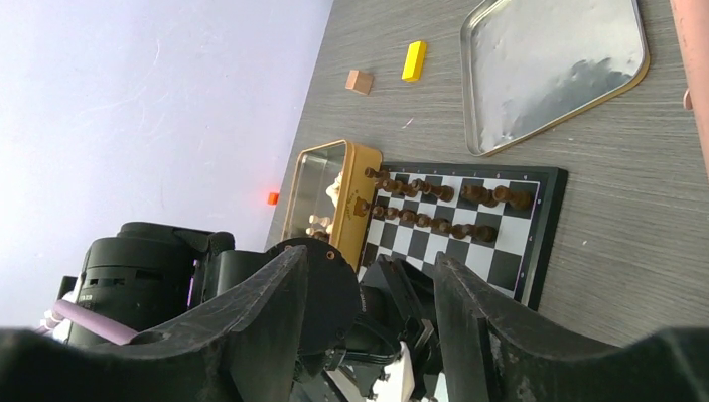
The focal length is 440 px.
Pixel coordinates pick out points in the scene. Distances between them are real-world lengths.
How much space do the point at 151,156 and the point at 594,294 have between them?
865 mm

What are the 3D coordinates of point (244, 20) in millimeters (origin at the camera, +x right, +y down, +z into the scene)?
(-232, -382, 940)

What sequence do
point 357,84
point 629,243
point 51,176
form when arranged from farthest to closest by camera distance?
point 51,176 > point 357,84 > point 629,243

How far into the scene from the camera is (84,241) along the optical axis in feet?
2.946

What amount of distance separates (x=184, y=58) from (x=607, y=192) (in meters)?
0.842

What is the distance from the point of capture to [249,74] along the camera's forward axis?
3.177ft

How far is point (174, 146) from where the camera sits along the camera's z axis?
93.4cm

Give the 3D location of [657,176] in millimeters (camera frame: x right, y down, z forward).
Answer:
(215, -17, 297)

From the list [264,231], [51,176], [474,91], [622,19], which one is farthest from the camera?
[264,231]

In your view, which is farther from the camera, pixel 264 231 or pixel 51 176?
pixel 264 231

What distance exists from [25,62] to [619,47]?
0.926m

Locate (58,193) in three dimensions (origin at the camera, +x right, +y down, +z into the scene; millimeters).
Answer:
(-568, -13, 863)

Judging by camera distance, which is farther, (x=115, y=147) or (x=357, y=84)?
(x=115, y=147)

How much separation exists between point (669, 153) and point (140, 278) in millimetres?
350

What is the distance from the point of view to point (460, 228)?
429mm

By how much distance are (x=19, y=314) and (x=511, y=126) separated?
0.975 meters

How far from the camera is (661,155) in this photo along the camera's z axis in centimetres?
29.7

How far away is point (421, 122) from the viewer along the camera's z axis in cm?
56.3

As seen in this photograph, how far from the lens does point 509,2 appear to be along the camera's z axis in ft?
1.541

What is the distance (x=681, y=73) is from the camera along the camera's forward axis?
0.298 m

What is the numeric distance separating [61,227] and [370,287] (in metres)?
0.812

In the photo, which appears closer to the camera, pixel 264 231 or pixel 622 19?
pixel 622 19

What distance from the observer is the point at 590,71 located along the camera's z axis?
35.9cm
